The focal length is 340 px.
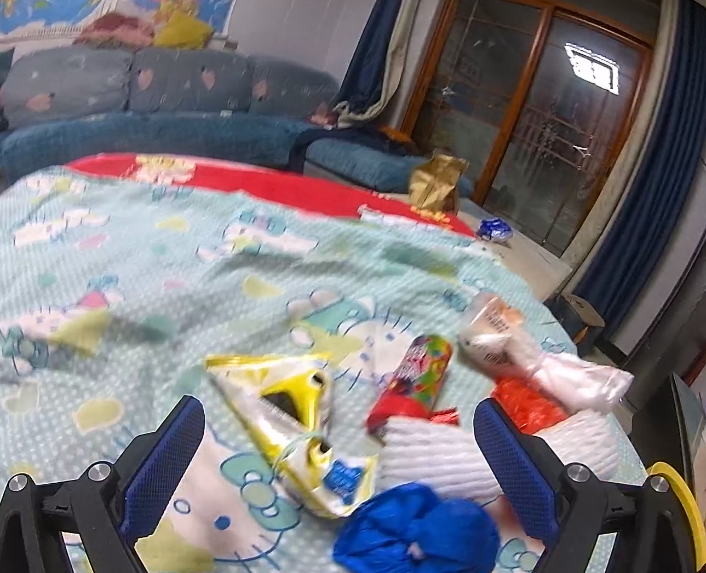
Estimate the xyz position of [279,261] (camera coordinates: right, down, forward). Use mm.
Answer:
(-65, -23, 292)

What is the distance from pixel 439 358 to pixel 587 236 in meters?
1.96

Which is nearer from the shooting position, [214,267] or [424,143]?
[214,267]

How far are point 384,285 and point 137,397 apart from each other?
0.22 metres

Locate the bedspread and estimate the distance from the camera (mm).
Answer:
(69, 278), 205 mm

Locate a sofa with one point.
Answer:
(124, 108)

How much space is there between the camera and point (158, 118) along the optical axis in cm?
145.9

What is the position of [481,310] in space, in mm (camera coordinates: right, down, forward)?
(106, 18, 264)

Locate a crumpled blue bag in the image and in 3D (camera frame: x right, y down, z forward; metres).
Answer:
[417,546], at (0.029, 0.109, 0.109)

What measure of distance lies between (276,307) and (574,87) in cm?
261.2

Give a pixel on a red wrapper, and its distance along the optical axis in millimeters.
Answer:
(412, 382), 203 millimeters

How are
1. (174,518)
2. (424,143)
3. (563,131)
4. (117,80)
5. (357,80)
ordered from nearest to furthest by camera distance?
1. (174,518)
2. (117,80)
3. (563,131)
4. (357,80)
5. (424,143)

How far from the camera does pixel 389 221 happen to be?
49.8 centimetres

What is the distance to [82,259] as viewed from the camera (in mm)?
228

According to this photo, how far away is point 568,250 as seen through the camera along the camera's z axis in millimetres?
1733

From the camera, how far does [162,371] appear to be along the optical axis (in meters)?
0.17

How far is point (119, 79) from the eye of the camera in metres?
1.46

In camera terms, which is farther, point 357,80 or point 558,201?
point 357,80

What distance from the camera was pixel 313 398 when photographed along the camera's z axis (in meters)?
0.17

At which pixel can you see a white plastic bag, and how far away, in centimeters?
(546, 365), 24.2 centimeters

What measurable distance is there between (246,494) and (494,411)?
11.9 cm

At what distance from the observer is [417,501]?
0.12 metres
